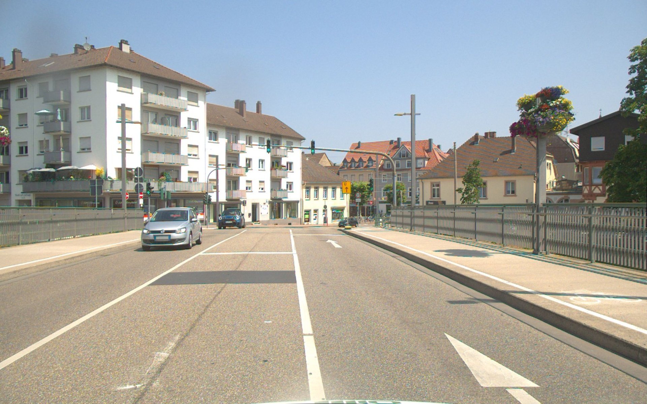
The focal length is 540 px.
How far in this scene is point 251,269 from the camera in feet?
41.7

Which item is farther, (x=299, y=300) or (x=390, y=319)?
(x=299, y=300)

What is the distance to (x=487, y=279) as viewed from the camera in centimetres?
1007

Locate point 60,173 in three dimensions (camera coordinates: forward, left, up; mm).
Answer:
(55024, 27173, 2396)

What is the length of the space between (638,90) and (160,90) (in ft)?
145

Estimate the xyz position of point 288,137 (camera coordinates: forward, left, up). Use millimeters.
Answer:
(79735, 5927, 8520)

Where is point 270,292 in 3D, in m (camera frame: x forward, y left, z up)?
(9.29, 1.00, -1.53)

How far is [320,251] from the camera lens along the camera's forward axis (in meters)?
17.4

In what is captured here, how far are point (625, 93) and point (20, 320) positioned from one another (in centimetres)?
3623

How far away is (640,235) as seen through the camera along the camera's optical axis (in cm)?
1052

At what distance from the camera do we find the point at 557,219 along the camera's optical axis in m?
13.7

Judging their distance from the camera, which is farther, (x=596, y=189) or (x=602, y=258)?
(x=596, y=189)

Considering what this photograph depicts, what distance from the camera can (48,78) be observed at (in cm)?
5541

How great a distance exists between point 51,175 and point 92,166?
4.79 m

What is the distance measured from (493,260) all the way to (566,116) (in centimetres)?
387

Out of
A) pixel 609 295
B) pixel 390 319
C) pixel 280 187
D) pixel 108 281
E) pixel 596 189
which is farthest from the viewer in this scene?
pixel 280 187

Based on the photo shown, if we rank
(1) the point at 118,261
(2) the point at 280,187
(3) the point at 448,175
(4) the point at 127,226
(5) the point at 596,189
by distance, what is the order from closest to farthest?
1. (1) the point at 118,261
2. (4) the point at 127,226
3. (5) the point at 596,189
4. (3) the point at 448,175
5. (2) the point at 280,187

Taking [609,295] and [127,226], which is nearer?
[609,295]

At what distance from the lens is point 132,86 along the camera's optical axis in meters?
54.3

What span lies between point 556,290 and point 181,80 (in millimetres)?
56938

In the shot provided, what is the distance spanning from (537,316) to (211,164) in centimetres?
6107

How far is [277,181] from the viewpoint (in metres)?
77.7

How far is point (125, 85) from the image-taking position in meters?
53.8
